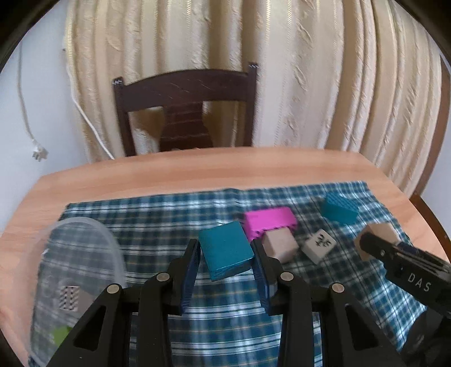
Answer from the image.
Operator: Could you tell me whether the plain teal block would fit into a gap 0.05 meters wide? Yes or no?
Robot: yes
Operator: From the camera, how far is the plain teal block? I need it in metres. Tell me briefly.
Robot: Approximately 0.104 meters.
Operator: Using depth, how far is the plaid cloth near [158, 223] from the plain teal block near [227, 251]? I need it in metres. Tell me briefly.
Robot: Roughly 0.153 meters in a straight line.
